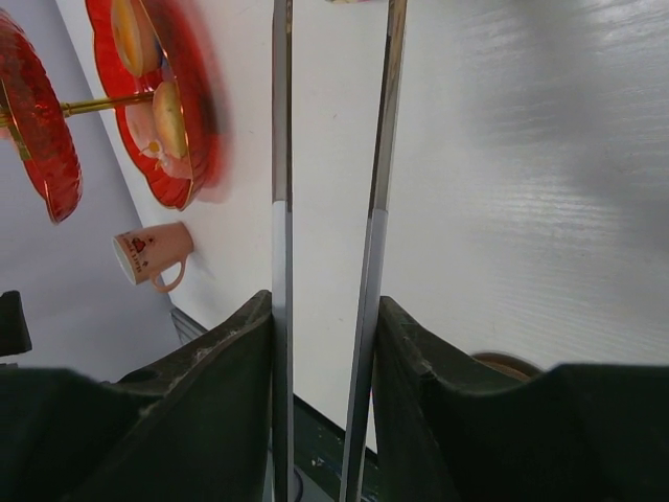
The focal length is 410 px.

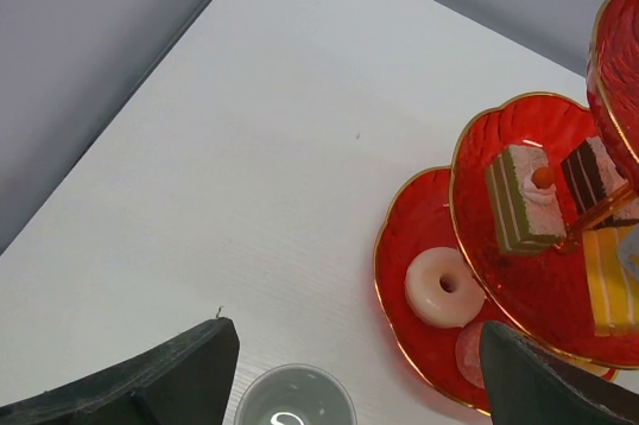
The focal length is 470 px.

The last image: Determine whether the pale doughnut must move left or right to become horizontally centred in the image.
left

